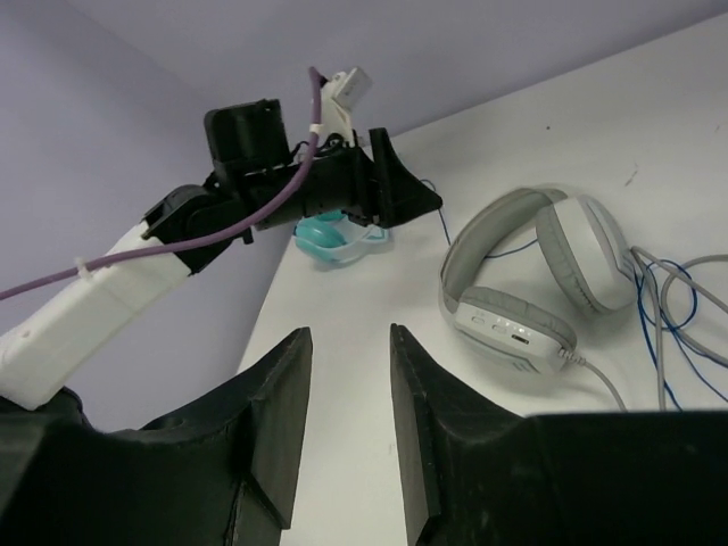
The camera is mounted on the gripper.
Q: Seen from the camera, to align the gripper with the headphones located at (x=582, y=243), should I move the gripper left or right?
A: right
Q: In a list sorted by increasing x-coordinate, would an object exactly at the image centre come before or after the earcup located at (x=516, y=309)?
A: before
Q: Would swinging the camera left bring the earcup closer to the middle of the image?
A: no
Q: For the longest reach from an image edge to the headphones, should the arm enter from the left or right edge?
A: left
